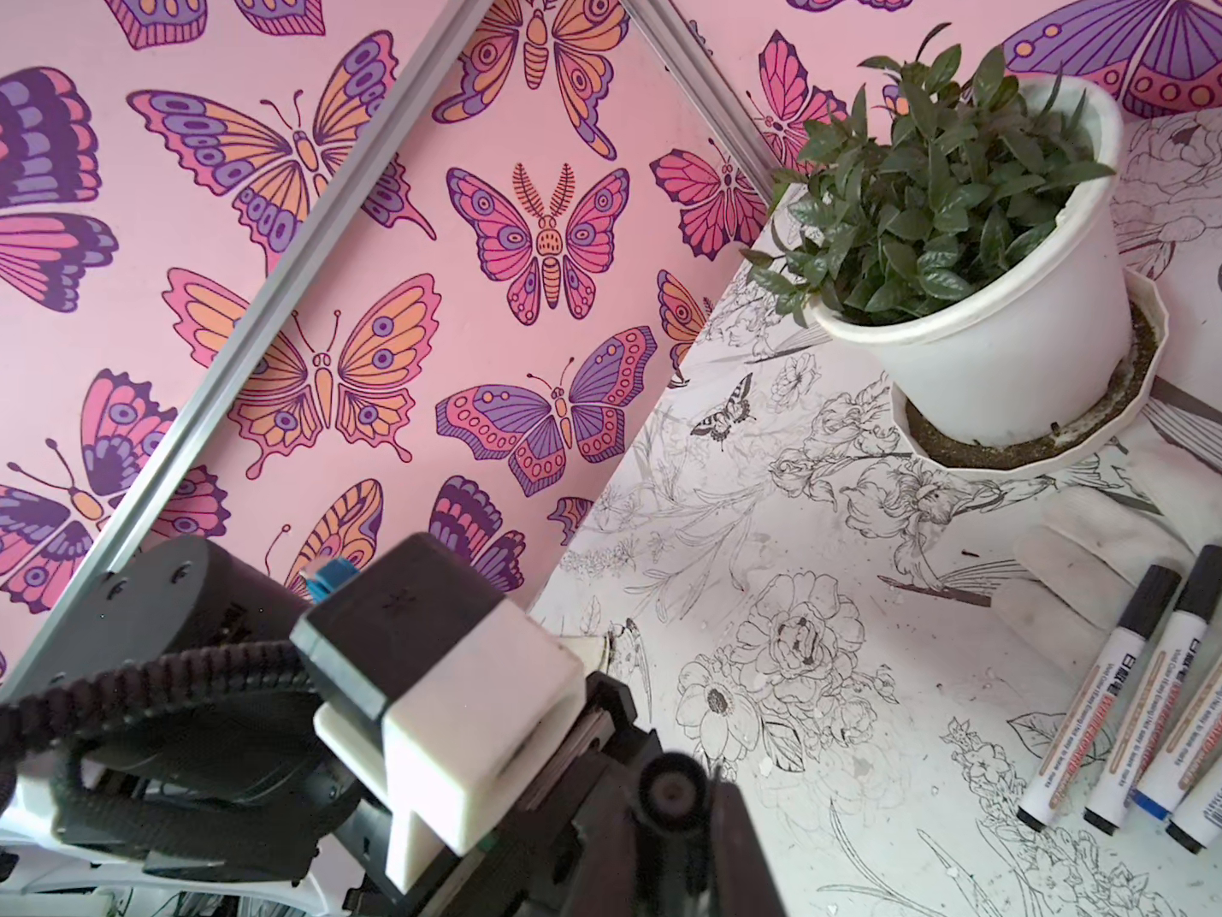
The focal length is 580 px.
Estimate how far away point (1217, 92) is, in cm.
39.6
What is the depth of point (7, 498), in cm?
52.9
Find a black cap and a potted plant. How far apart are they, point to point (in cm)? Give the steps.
Black cap: at (1141, 617), depth ≈ 28.4 cm
Potted plant: at (953, 263), depth ≈ 29.0 cm
Offset across the image ≈ 18.7 cm
Depth offset = 29.0 - 28.4 = 0.6 cm
Straight-line distance = √(offset across the image² + depth offset²) = √(18.7² + 0.6²) = 18.7 cm
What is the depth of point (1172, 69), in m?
0.40
